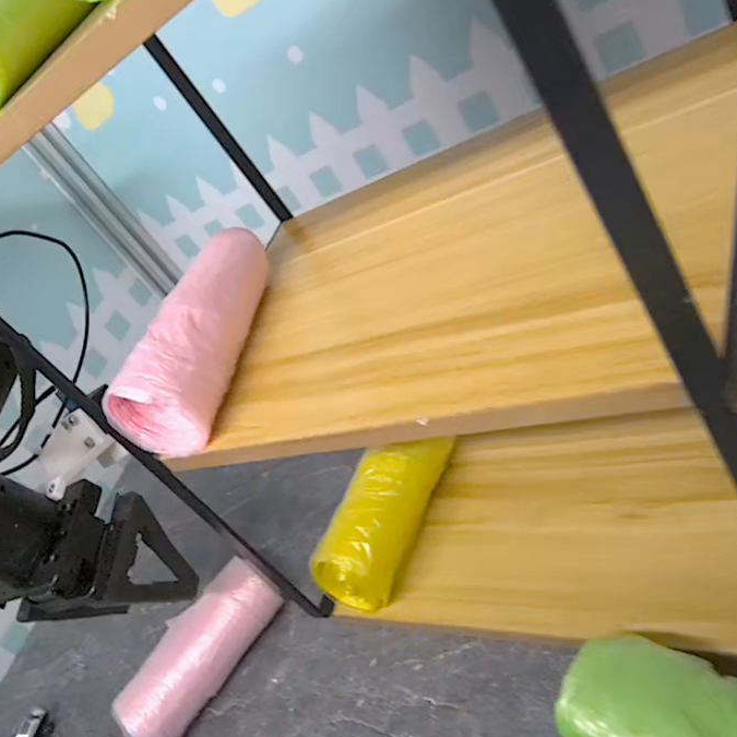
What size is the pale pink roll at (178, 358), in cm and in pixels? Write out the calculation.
True size ≈ 13.7 cm
Edge pixels: (146, 447), (227, 229)
Size in pixels = sqrt((227 - 146)^2 + (447 - 229)^2) = 233 px
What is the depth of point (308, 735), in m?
0.46
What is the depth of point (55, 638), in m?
0.73
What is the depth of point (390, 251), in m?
0.40
